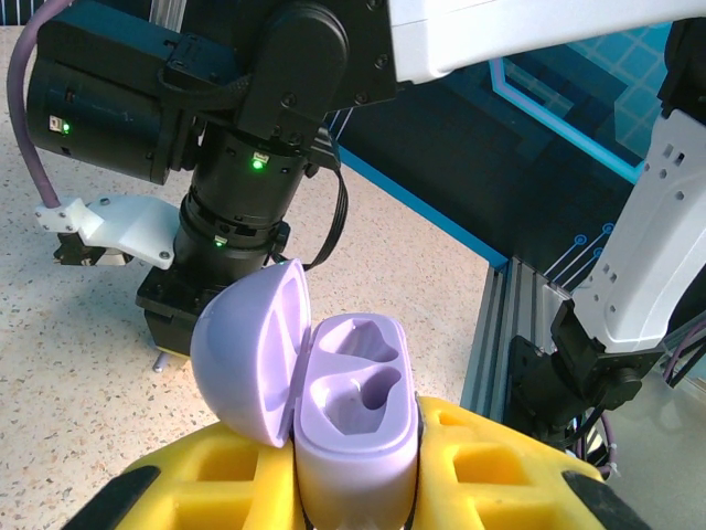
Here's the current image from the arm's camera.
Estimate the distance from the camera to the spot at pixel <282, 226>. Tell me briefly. Close to 27.3 cm.
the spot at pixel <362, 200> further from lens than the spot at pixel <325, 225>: Yes
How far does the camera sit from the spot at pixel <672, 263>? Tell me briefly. The depth is 30.3 cm.
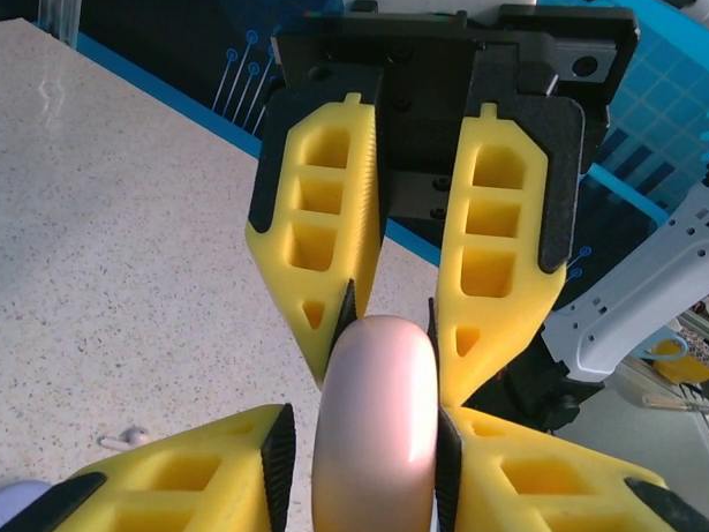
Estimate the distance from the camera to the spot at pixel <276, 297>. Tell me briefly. Close to 9.9 cm.
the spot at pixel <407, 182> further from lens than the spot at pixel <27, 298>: No
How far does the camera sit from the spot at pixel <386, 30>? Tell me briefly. The depth is 11.5 cm.
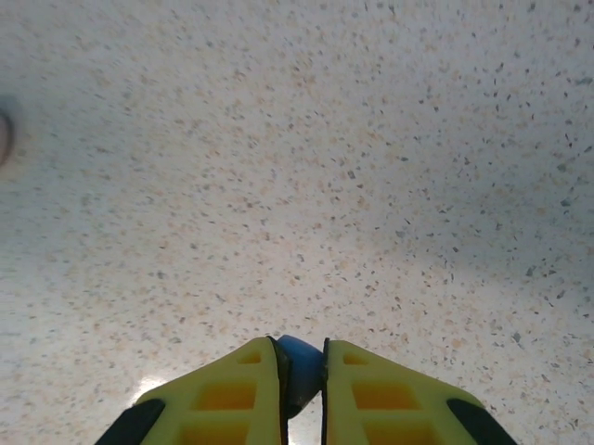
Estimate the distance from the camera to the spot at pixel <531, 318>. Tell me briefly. Close to 16.9 cm.
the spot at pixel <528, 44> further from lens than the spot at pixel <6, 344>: No
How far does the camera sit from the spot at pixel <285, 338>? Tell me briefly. The depth is 9.2 cm.
